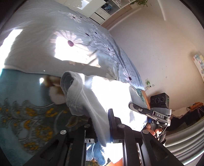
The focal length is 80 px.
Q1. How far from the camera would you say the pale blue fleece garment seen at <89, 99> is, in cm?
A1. 11.7 cm or so.

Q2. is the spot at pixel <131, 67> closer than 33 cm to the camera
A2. no

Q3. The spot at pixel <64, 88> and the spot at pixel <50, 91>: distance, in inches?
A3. The distance is about 2.2 in.

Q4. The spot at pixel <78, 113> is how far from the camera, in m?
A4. Roughly 0.107 m.

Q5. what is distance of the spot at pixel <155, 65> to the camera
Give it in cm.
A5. Maybe 162.1 cm.

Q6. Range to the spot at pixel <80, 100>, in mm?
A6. Approximately 101 mm.

